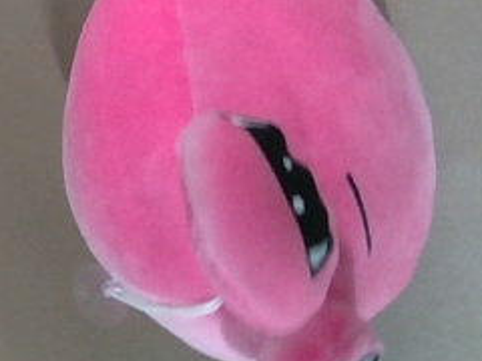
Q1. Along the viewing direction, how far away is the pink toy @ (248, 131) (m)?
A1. 0.210

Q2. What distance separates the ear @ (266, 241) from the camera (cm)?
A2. 19.8

